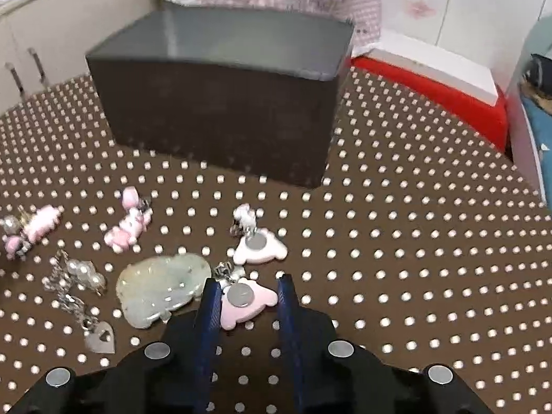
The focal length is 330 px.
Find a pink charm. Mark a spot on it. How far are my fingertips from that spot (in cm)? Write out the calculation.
Where the fingertips would meet: pixel (248, 302), depth: about 12.9 cm
Pink charm: pixel (244, 299), depth: about 13.0 cm
Forward = object depth - fingertip depth = 13.0 - 12.9 = 0.1 cm
Right of the fingertips: about -0.1 cm
Down from the fingertips: about -0.1 cm
Distance = sqrt(forward^2 + right^2 + down^2) = sqrt(0.1^2 + (-0.1)^2 + (-0.1)^2) = 0.2 cm
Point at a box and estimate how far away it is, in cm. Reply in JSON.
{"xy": [241, 90], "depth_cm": 14.2}
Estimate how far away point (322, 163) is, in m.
0.163
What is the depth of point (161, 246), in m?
0.158
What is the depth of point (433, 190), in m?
0.173
